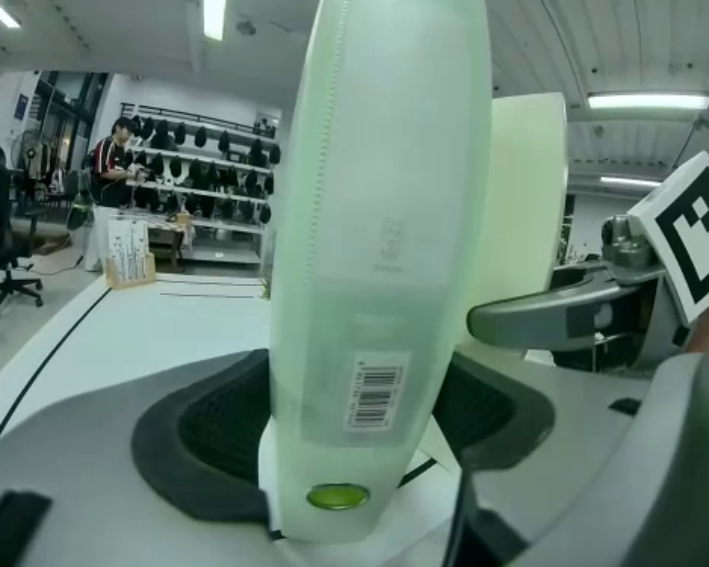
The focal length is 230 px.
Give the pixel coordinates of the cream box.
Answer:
(532, 207)

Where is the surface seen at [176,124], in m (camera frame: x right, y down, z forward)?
(-2.115, -1.773, 1.815)

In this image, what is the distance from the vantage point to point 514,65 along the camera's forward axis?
139.2cm

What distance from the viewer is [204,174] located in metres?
2.275

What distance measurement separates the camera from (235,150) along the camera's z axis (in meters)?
2.420

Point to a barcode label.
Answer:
[378,395]

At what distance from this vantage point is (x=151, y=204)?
2.067 m

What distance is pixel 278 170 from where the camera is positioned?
2.933 meters

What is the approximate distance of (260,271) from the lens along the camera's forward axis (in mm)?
3117

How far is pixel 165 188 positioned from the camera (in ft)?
6.742

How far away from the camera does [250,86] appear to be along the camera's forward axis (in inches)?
97.15
